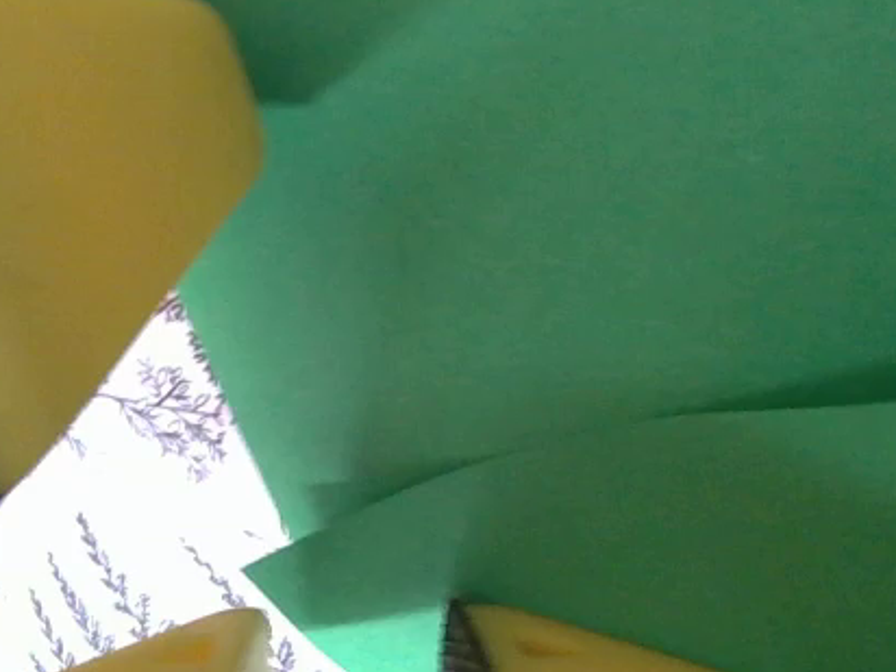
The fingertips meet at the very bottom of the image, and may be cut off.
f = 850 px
- fingertip-to-green paper at (840,557) lateral offset: 3.5cm to the right
